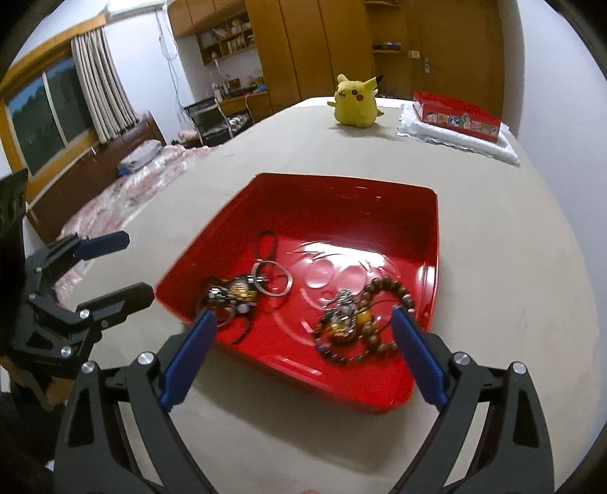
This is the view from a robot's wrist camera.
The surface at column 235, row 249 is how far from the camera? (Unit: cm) Approximately 31.1 cm.
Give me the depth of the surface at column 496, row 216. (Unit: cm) Depth: 27.8 cm.
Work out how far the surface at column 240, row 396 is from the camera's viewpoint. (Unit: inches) It's about 7.1 in away.
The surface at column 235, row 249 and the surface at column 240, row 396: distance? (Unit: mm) Roughly 192 mm in a straight line.
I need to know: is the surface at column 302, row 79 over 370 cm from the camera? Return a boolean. False
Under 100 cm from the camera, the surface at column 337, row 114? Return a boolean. True
